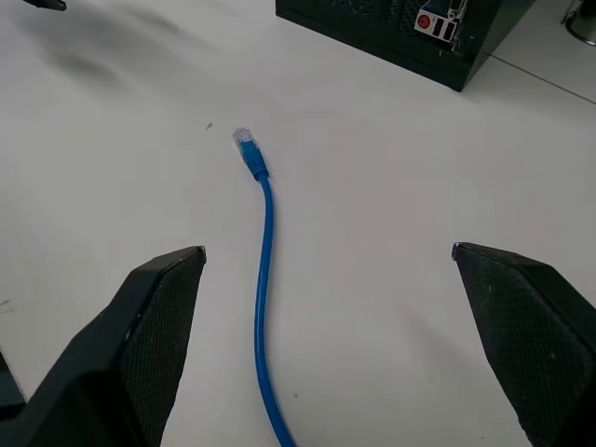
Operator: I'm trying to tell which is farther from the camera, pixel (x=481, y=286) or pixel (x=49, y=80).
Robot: pixel (x=49, y=80)
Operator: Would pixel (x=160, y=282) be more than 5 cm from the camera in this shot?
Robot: yes
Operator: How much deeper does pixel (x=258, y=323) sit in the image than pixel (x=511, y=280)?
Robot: roughly 9.2 cm
